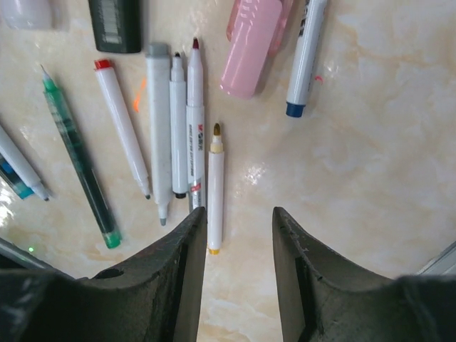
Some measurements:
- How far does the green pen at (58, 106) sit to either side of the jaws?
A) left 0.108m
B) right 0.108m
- A) left 0.108m
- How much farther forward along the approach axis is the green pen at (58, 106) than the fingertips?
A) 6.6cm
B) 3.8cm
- A) 6.6cm
